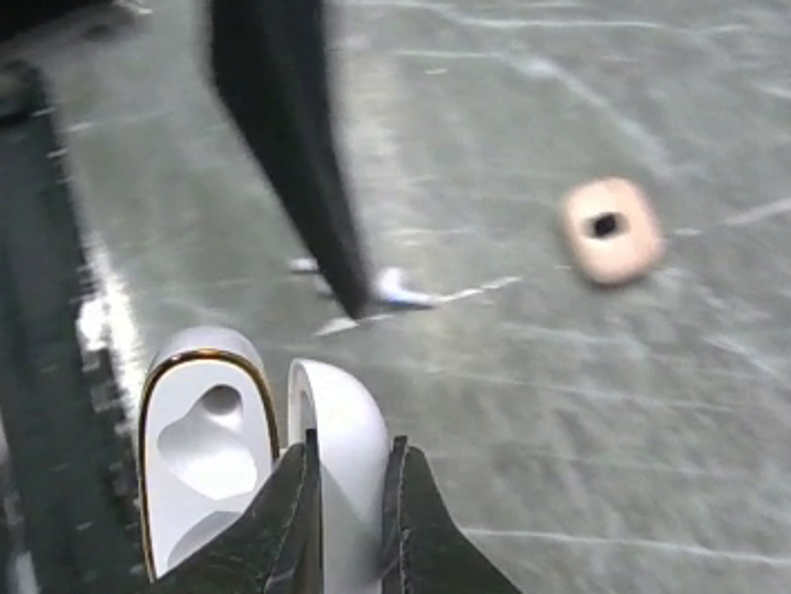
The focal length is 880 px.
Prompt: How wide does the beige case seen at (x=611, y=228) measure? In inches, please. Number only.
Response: 1.8

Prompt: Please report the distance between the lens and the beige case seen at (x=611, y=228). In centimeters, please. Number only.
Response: 45.5

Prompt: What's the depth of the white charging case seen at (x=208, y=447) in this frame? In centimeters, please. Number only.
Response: 15.0

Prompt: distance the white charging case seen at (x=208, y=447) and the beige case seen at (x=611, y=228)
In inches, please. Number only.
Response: 13.7

